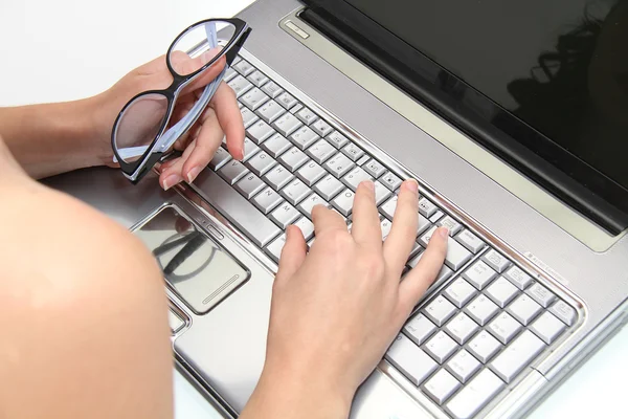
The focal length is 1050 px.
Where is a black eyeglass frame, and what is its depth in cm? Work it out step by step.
Pixel: (172, 97)
Endpoints: (121, 169), (237, 18)
Size in the image = sqrt((237 - 121)^2 + (169 - 18)^2) = 190 px
True size: about 13.2 cm
Distance = focal length * true size / size in the image = 1050 * 13.2 / 190 = 72.9 cm
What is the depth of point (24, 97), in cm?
83.9
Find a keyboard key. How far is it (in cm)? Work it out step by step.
Pixel: (236, 208)
Endpoints: (198, 176), (271, 239)
Size in the image = sqrt((271 - 198)^2 + (239 - 176)^2) = 96 px
True size: about 6.8 cm
Distance = focal length * true size / size in the image = 1050 * 6.8 / 96 = 74.4 cm
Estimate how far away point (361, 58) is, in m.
0.81
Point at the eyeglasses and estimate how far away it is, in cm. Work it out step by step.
Pixel: (159, 105)
Endpoints: (121, 168), (230, 19)
Size in the image = sqrt((230 - 121)^2 + (168 - 19)^2) = 185 px
True size: about 13.3 cm
Distance = focal length * true size / size in the image = 1050 * 13.3 / 185 = 75.5 cm
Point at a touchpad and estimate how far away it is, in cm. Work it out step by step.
Pixel: (192, 260)
Endpoints: (150, 218), (226, 295)
Size in the image = sqrt((226 - 150)^2 + (295 - 218)^2) = 108 px
True size: about 7.5 cm
Distance = focal length * true size / size in the image = 1050 * 7.5 / 108 = 72.9 cm
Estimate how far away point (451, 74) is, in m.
0.75
